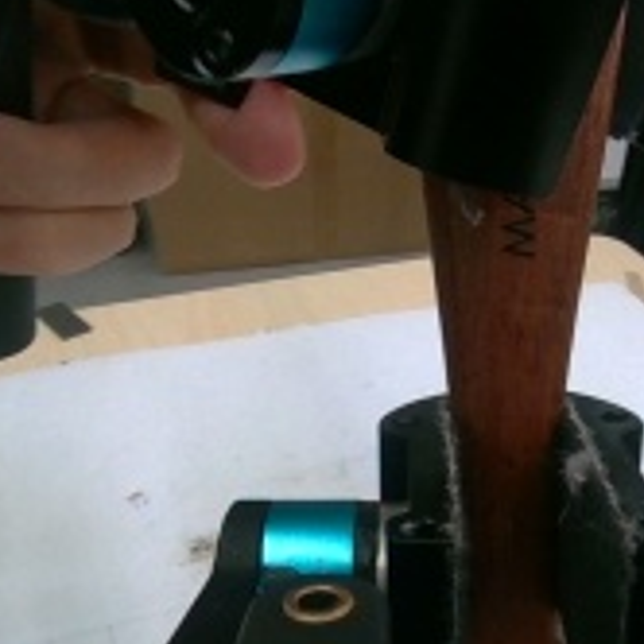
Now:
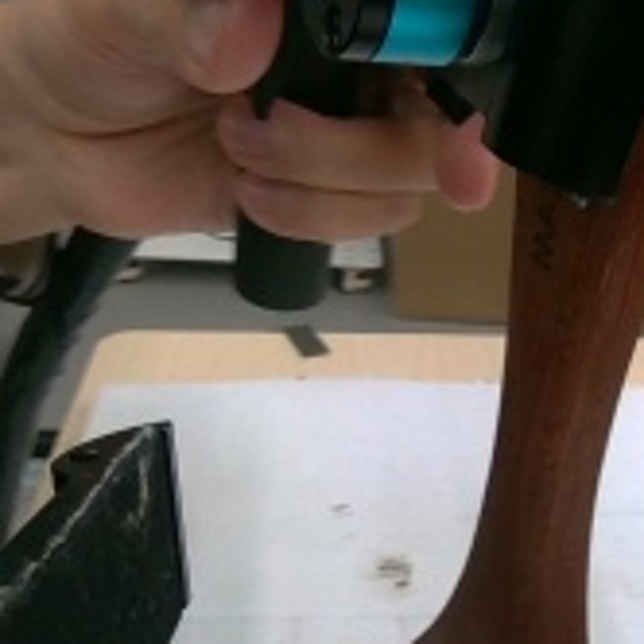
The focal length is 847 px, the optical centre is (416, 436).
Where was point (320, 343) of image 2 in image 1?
[78, 320]
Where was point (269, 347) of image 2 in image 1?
hidden
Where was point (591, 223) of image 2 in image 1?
moved
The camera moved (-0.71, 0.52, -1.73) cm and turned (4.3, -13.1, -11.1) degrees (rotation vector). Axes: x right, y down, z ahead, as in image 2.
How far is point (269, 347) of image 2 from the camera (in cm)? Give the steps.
Same point in image 1: hidden, so can't triangulate
Depth ~ 60.8 cm
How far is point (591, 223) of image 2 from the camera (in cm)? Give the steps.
Same point in image 1: it moved, so can't triangulate
Depth ~ 9.0 cm
